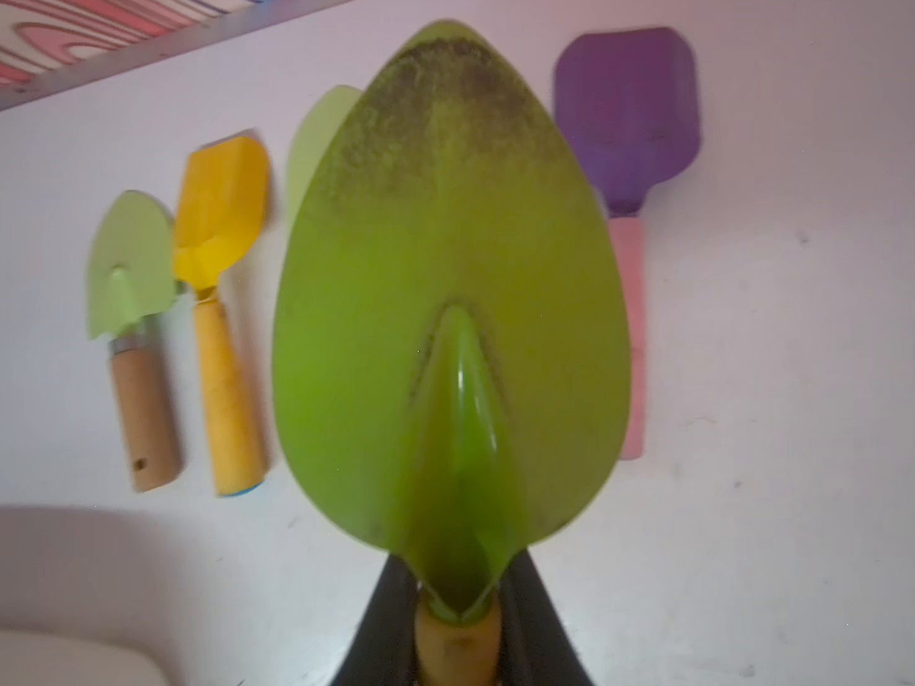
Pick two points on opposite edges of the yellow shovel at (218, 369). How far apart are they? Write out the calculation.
True size: about 19.7 cm
Edge pixels: (217, 493), (221, 142)
Apparent size = sqrt((221 - 217)^2 + (493 - 142)^2) = 351 px
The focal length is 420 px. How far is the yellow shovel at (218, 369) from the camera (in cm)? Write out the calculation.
Distance = focal length * true size / apparent size = 420 * 19.7 / 351 = 23.6 cm
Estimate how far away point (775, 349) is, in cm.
19.3
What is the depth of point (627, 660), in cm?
19.7
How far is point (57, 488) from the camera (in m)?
0.287
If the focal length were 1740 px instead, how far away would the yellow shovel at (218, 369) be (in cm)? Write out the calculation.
Distance = focal length * true size / apparent size = 1740 * 19.7 / 351 = 97.7 cm
